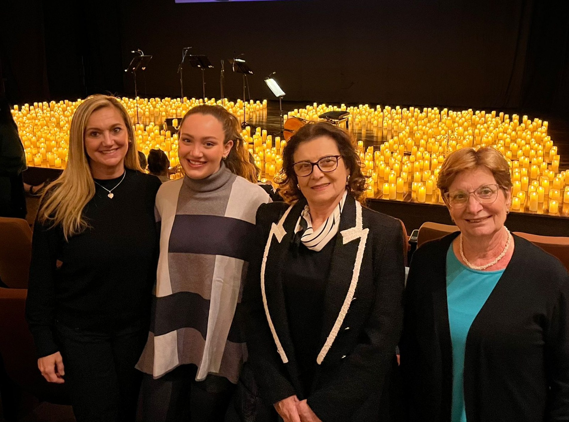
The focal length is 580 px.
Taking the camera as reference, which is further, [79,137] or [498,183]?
[79,137]

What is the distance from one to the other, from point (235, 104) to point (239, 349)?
30.7ft

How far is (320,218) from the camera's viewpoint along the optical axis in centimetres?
180

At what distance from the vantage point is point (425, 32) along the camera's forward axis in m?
12.1

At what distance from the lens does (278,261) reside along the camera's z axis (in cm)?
175

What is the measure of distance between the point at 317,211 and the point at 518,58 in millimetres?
11189

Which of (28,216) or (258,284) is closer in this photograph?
(258,284)

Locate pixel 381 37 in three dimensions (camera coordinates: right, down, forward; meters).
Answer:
(2.10, -3.79, 12.57)

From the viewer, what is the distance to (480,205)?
159 centimetres

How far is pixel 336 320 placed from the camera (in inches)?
66.6

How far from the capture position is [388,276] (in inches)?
67.0

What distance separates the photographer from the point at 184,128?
1918mm

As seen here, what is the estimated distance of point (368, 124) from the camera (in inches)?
348

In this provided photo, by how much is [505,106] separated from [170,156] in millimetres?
8471

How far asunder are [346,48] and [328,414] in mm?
12032

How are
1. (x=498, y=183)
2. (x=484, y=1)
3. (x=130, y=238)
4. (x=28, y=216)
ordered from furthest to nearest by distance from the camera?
(x=484, y=1), (x=28, y=216), (x=130, y=238), (x=498, y=183)

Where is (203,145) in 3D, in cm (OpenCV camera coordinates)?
(-27, -22, 191)

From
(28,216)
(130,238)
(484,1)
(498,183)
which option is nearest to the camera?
(498,183)

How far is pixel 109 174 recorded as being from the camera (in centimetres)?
198

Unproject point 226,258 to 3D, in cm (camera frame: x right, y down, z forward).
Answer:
(-19, 15, 188)

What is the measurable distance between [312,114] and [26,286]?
6146 millimetres

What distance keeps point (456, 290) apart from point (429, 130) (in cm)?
574
